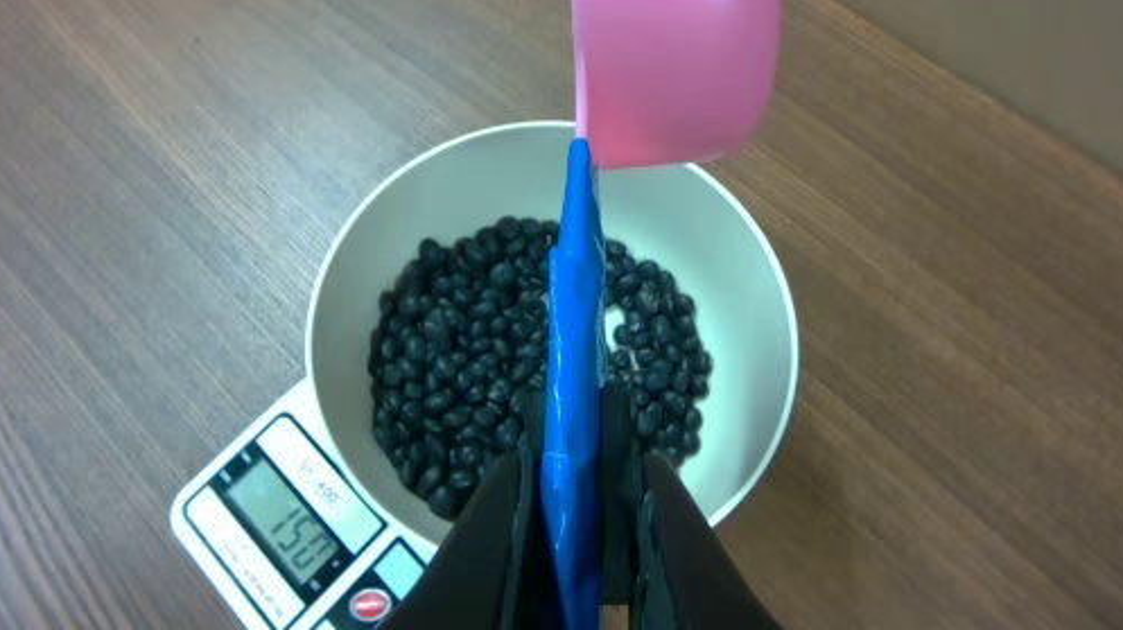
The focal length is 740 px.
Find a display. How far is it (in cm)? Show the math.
Location: (301, 543)
Edges: (242, 476), (319, 568)
Apparent size = √((319 − 242)² + (568 − 476)²) = 120 px
Physical size ≈ 5.0 cm
Distance = focal length × physical size ÷ apparent size = 740 × 5.0 ÷ 120 = 30.8 cm
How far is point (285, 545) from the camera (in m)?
0.290
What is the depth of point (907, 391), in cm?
35.2
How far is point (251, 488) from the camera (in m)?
0.298
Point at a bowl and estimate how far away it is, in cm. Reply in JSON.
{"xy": [486, 177], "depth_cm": 30.5}
